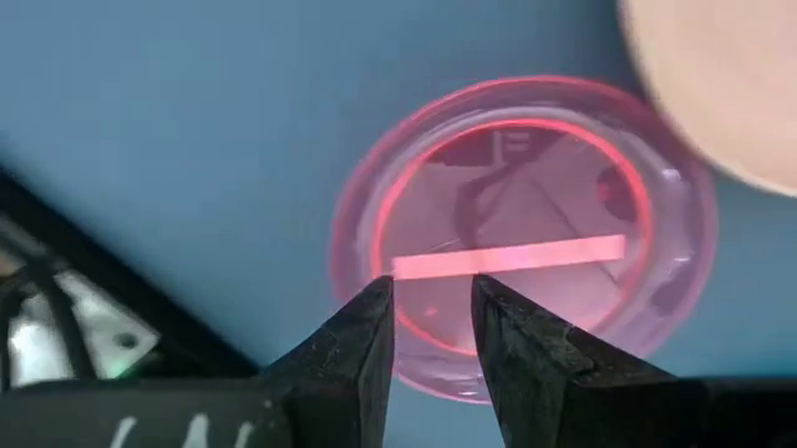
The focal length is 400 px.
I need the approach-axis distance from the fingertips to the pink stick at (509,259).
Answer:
2.7 inches
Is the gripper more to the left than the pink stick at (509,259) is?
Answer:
yes
